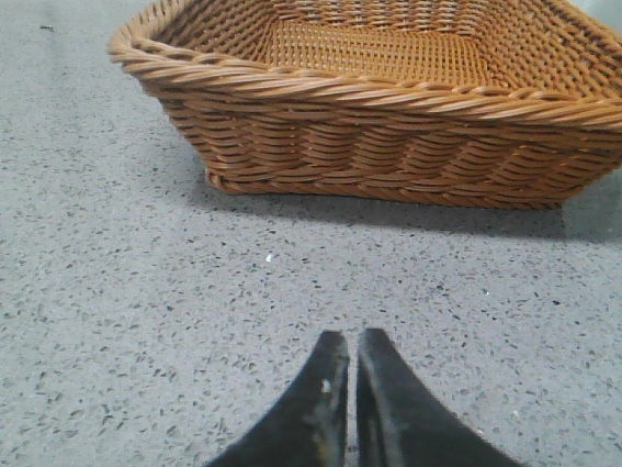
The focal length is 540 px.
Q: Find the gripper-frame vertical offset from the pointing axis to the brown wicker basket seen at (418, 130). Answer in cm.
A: 3.8 cm up
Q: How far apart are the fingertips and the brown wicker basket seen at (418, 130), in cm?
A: 12.4 cm
